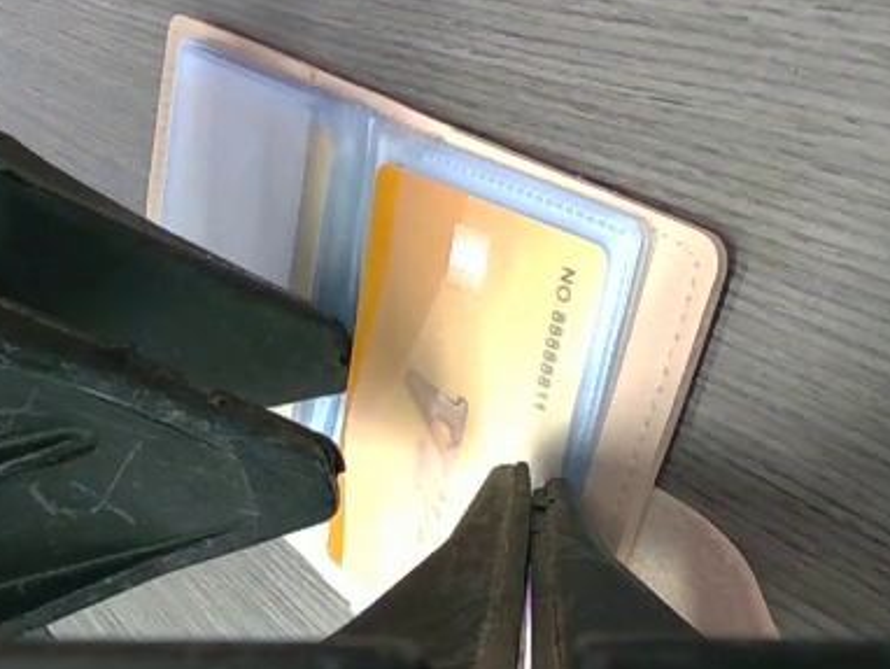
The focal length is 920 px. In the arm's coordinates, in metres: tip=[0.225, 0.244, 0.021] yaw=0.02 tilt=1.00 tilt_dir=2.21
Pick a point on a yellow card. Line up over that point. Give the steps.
Yellow card: pixel (478, 308)
Where the gripper would land: (564, 484)
Error right in the image ≈ -0.015 m
Error up in the image ≈ 0.029 m
Image right, in the arm's axes = (cos(yaw), sin(yaw)) = (cos(0.02), sin(0.02)) = (1.000, 0.020)
Image up, in the arm's axes = (-sin(yaw), cos(yaw)) = (-0.020, 1.000)
Move = error right × image right + error up × image up = -0.015 × (1.000, 0.020) + 0.029 × (-0.020, 1.000) = (-0.016, 0.029) m
Goal = tip + move = (0.225, 0.244) + (-0.016, 0.029) = (0.209, 0.273) m
Length of the move = √((-0.016)² + 0.029²) = 0.033 m
Already lined up (within 0.02 m)? 0.033 ≥ 0.02, so no
